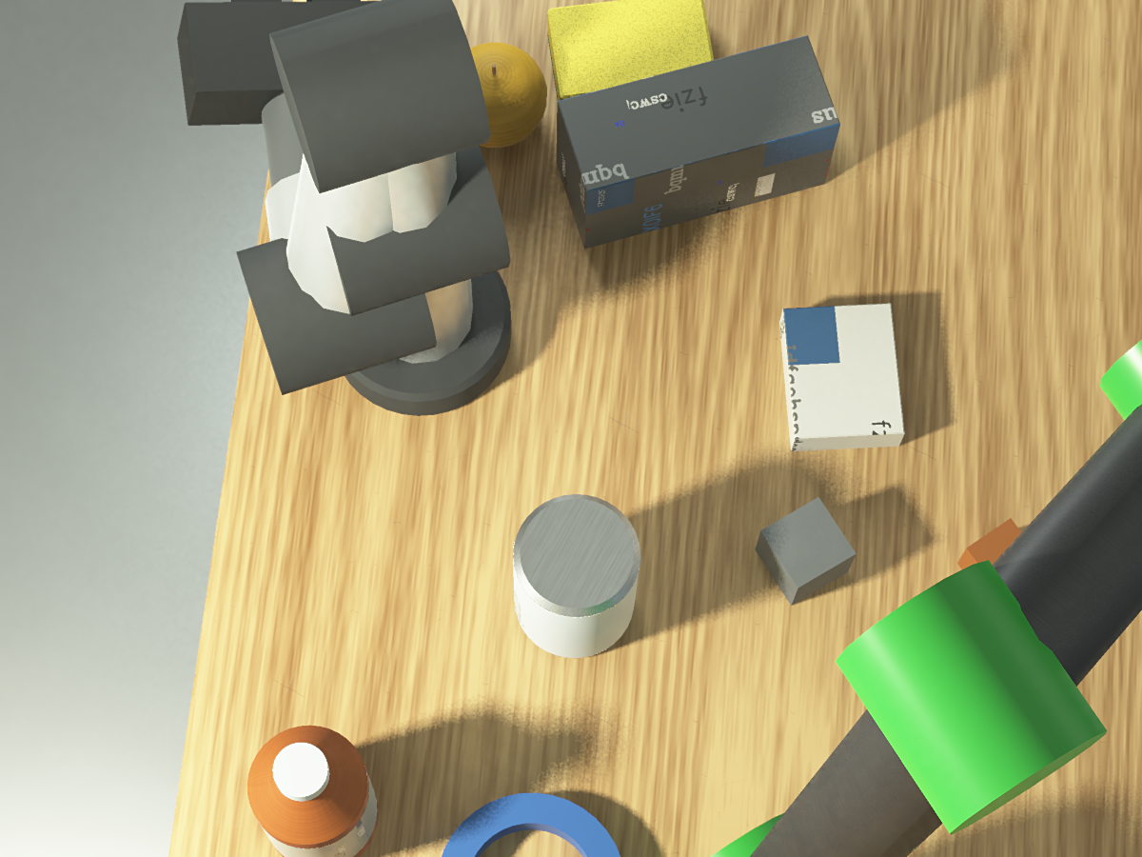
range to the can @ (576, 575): 4.6 feet
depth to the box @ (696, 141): 5.0 feet
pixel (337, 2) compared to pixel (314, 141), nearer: pixel (314, 141)
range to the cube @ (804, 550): 4.9 feet
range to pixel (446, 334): 4.9 feet
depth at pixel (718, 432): 5.1 feet
